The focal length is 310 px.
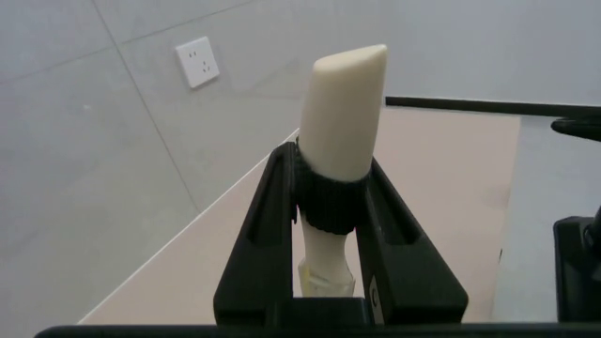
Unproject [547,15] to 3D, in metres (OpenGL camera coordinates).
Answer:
(1.432, 0.901, -1.717)

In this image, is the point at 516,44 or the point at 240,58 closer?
the point at 240,58

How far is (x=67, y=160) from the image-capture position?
47.2cm

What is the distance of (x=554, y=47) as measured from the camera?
5.912 feet

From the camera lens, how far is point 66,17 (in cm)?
44.0

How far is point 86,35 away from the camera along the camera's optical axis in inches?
18.28

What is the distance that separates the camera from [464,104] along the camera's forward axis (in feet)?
7.337

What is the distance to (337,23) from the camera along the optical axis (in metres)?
1.051

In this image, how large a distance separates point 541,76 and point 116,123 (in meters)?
2.412

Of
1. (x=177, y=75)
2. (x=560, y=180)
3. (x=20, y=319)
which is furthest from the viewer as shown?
(x=560, y=180)

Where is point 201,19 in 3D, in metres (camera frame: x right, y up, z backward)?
(-0.194, 0.314, -0.620)

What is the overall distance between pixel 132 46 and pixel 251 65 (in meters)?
0.292

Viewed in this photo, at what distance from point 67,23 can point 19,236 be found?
318 mm

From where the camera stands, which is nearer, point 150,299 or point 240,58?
point 150,299

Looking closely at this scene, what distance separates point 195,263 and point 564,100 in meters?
2.469

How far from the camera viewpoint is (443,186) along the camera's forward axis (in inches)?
25.45

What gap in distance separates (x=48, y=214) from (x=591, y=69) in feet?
8.452

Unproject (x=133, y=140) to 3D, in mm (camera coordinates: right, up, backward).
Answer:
(-294, 59, -550)

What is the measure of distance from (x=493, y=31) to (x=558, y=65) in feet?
1.474

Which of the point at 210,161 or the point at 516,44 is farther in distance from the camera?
the point at 516,44

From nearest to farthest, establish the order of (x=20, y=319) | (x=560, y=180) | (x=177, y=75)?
1. (x=20, y=319)
2. (x=177, y=75)
3. (x=560, y=180)

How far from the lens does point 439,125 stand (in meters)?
0.857

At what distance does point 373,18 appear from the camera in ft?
4.249
